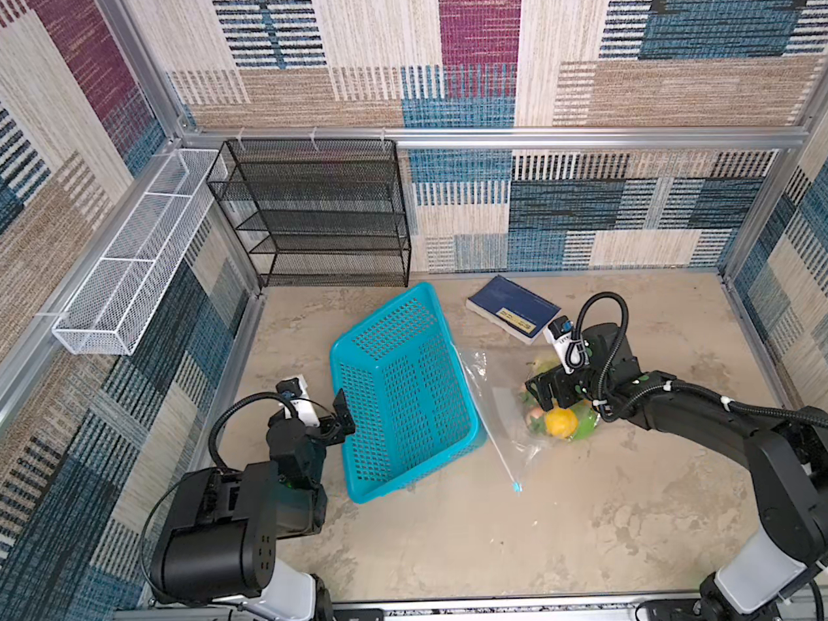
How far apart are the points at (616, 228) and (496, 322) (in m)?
0.371
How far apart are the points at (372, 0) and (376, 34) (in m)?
0.052
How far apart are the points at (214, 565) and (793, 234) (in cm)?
113.1
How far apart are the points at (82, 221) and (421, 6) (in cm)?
61.0
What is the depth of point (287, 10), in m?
0.791
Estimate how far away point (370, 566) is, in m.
0.816
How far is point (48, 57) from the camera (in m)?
0.666
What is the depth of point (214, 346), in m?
1.086
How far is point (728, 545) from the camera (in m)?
0.829
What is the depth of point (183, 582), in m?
0.442
